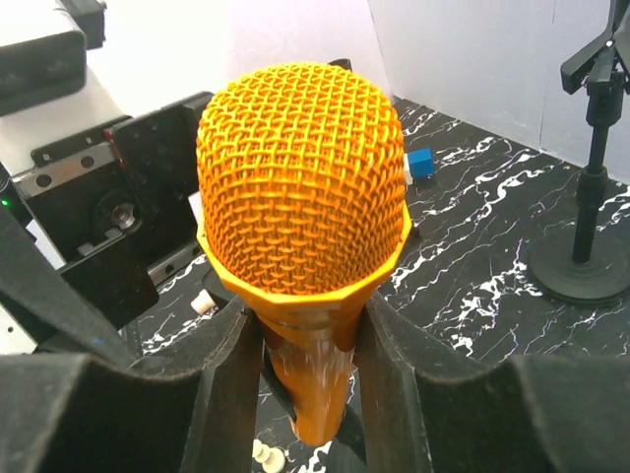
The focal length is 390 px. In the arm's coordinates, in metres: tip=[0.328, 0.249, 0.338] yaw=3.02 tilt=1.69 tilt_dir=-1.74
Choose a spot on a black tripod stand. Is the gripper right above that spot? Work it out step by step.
Black tripod stand: at (585, 273)
Going straight down, the gripper lands: below the picture
Error right in the picture ≈ 0.219 m
Error up in the picture ≈ 0.196 m
Picture right, in the arm's axes = (cos(yaw), sin(yaw)) = (cos(3.02), sin(3.02)) = (-0.993, 0.121)
Picture up, in the arm's axes = (-sin(yaw), cos(yaw)) = (-0.121, -0.993)
Move = error right × picture right + error up × picture up = 0.219 × (-0.993, 0.121) + 0.196 × (-0.121, -0.993) = (-0.241, -0.168) m
Goal = tip + move = (0.328, 0.249) + (-0.241, -0.168) = (0.087, 0.081) m
Length of the move = √((-0.241)² + (-0.168)²) = 0.294 m
Lined up (within 0.02 m)? 0.294 ≥ 0.02, so no
